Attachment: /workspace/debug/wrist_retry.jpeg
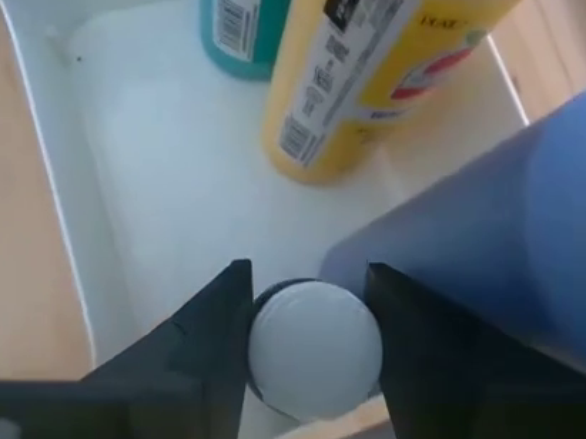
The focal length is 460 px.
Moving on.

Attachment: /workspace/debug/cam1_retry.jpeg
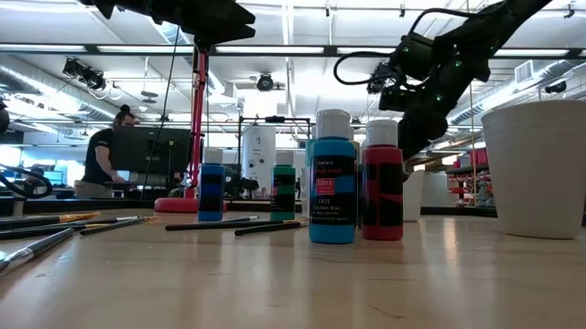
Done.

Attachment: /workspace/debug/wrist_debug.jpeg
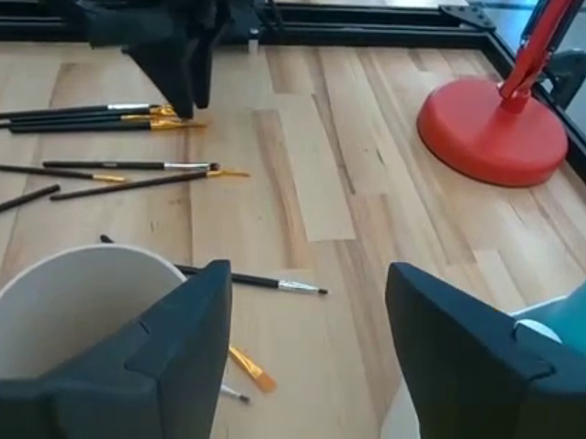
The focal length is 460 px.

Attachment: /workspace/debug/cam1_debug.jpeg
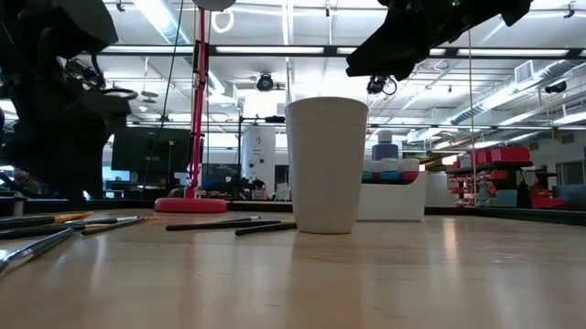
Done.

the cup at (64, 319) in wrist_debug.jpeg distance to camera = 21cm.
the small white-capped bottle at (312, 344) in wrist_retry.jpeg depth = 9cm.
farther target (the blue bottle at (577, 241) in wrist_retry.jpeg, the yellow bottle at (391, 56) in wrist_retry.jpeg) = The yellow bottle.
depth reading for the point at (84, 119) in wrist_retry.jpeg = 19cm.
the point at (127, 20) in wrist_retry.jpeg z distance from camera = 20cm.
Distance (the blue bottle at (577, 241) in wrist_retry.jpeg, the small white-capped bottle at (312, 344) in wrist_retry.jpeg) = 5cm.
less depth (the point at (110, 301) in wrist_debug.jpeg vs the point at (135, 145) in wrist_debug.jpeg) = The point at (110, 301) in wrist_debug.jpeg.
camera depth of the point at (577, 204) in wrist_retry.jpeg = 6cm.
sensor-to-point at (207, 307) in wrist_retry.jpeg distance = 8cm.
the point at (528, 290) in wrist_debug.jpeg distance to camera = 37cm.
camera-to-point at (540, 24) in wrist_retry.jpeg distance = 24cm.
